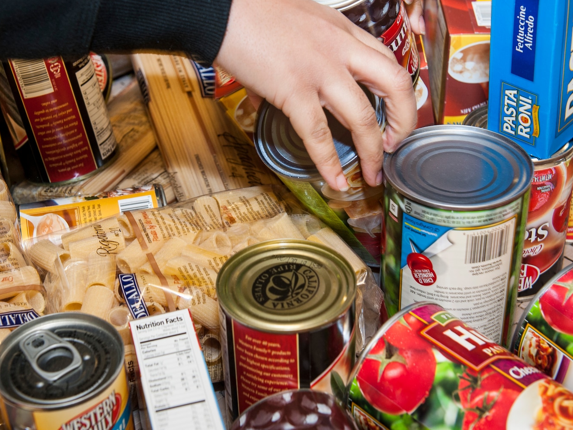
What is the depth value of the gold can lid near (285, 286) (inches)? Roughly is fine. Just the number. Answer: 21
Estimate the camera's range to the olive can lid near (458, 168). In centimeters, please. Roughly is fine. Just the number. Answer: 57
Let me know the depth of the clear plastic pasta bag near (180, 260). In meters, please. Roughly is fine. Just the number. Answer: 0.62
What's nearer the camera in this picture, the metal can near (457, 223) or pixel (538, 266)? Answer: metal can near (457, 223)
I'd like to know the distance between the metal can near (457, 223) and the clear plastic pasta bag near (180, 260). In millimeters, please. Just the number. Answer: 170
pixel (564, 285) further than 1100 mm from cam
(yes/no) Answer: No
